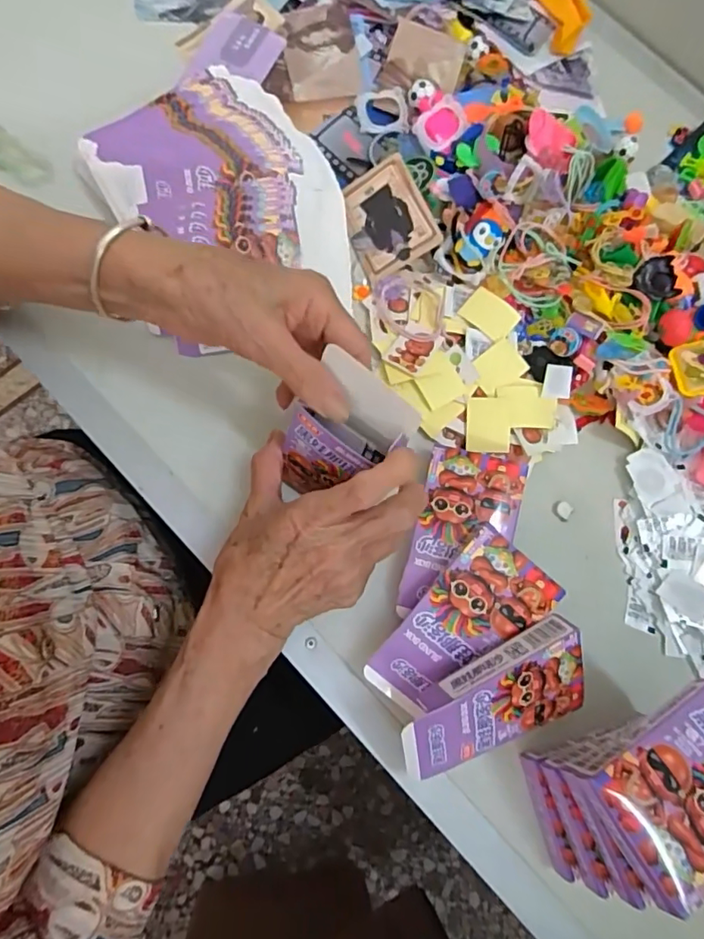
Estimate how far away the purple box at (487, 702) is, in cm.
31.6
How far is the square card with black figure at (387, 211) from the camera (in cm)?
41.8
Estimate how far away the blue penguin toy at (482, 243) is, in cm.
40.6
